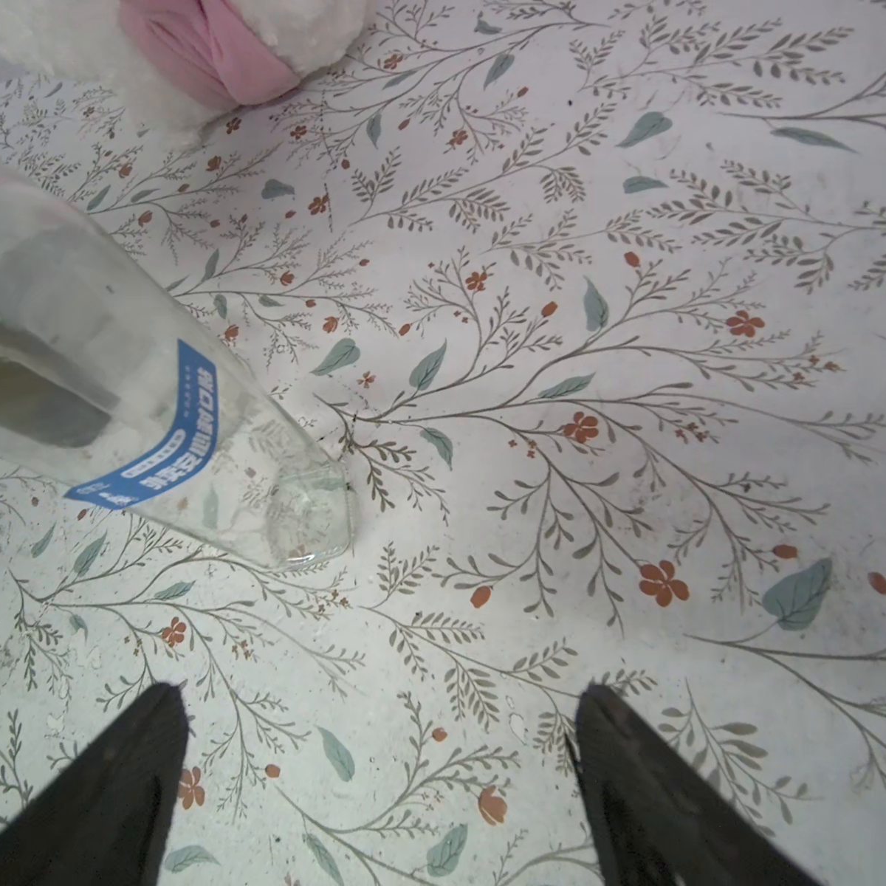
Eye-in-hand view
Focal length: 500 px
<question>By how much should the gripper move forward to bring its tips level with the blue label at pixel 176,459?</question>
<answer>0.080 m.</answer>
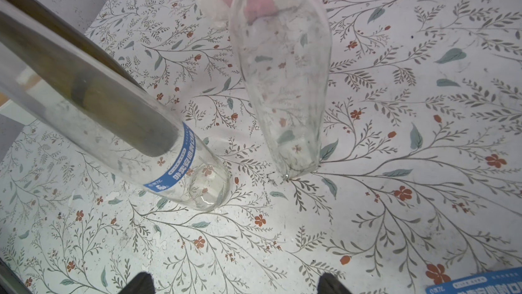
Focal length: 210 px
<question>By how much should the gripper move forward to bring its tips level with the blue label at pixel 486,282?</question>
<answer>0.068 m.</answer>
